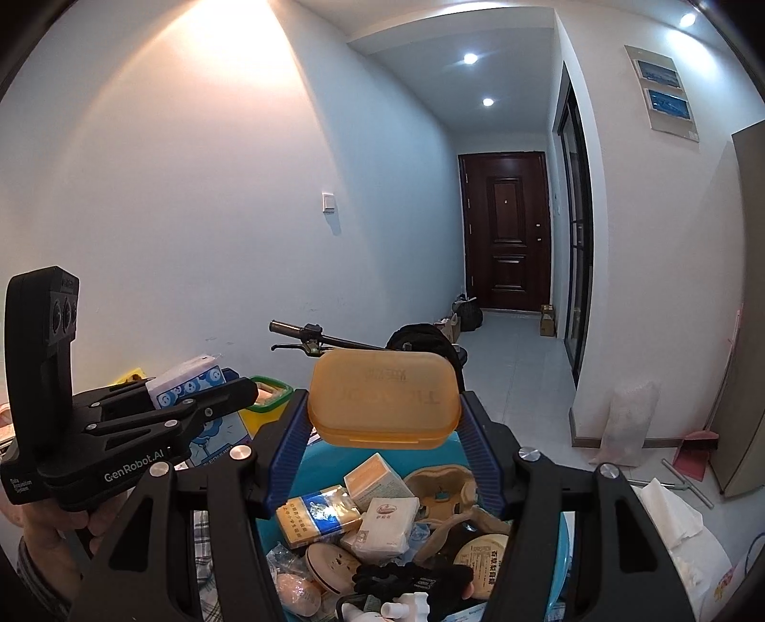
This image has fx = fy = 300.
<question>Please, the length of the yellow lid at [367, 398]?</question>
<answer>Roughly 0.061 metres</answer>
